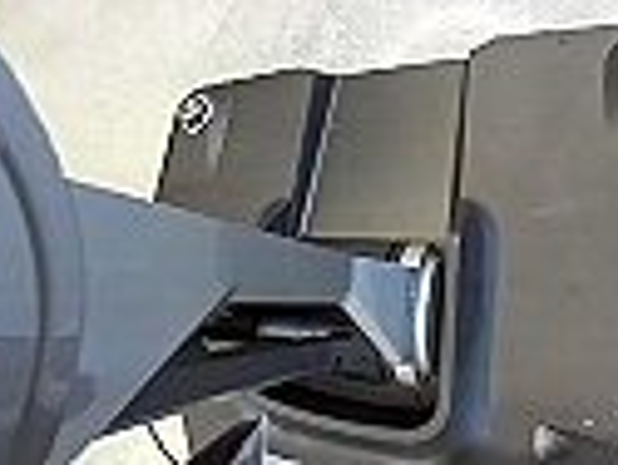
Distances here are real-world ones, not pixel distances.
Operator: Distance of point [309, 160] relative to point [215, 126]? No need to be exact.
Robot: about 15 cm
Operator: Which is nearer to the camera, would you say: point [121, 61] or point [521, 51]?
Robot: point [521, 51]
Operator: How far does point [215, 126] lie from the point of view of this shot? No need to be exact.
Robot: about 61 cm
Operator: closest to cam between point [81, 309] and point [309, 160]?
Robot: point [81, 309]
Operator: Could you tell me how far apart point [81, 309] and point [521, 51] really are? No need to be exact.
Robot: about 46 cm
